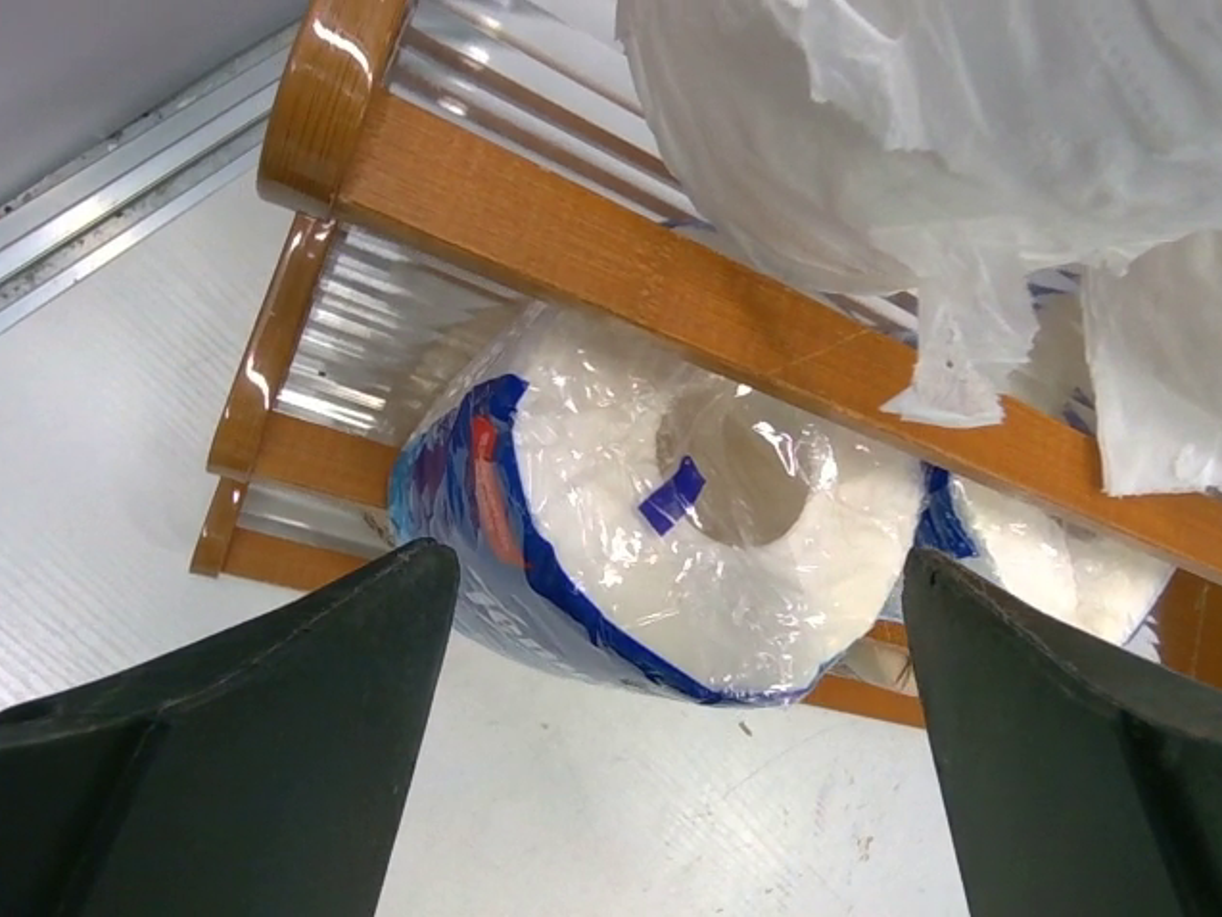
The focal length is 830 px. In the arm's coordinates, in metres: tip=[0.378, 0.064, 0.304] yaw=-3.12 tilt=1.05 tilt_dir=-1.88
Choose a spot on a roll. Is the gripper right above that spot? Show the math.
Roll: at (676, 522)
Where the gripper would land: (629, 557)
Error right in the picture ~ 0.010 m
Error up in the picture ~ 0.007 m
Picture right, in the arm's axes = (cos(yaw), sin(yaw)) = (cos(-3.12), sin(-3.12)) = (-1.000, -0.022)
Picture up, in the arm's axes = (-sin(yaw), cos(yaw)) = (0.022, -1.000)
Move = error right * picture right + error up * picture up = 0.010 * (-1.000, -0.022) + 0.007 * (0.022, -1.000) = (-0.010, -0.007) m
Target = tip + move = (0.378, 0.064) + (-0.010, -0.007) = (0.368, 0.057) m
Length of the move = sqrt((-0.010)**2 + (-0.007)**2) = 0.012 m
Lined up (within 0.02 m)? 0.012 < 0.02, so yes
